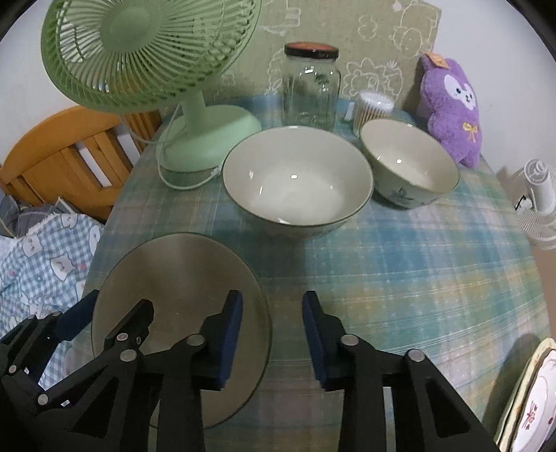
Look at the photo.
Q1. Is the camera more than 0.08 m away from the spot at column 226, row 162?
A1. yes

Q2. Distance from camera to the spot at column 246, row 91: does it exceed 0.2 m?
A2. yes

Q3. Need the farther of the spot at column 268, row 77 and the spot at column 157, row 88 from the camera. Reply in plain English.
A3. the spot at column 268, row 77

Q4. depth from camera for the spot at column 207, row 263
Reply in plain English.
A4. The spot at column 207, row 263 sits about 0.140 m away.

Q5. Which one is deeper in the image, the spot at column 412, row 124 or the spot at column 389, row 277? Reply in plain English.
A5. That's the spot at column 412, row 124.

